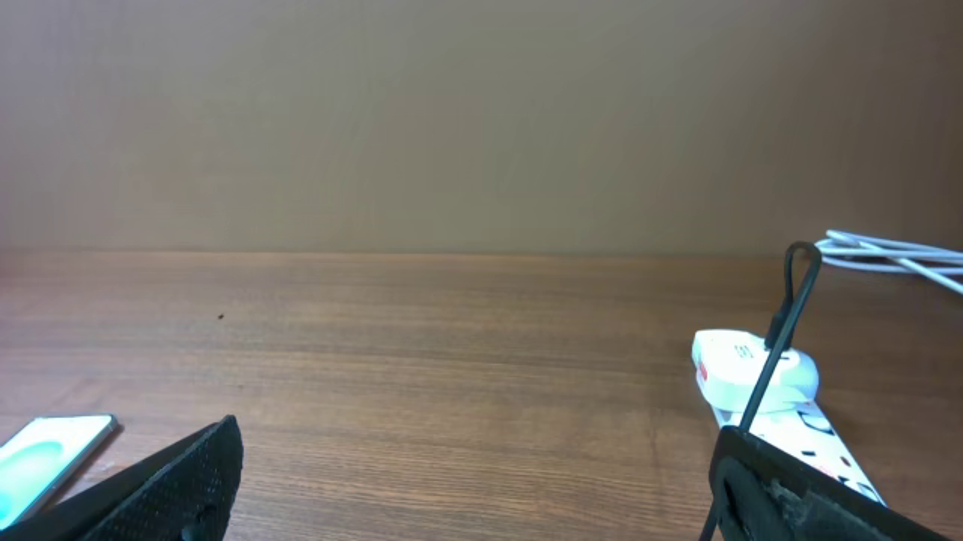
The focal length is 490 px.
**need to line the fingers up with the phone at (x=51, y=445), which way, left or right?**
Left.

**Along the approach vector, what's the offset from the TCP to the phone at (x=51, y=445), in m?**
Approximately 0.189 m.

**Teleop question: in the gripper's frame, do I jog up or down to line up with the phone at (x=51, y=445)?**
Down.

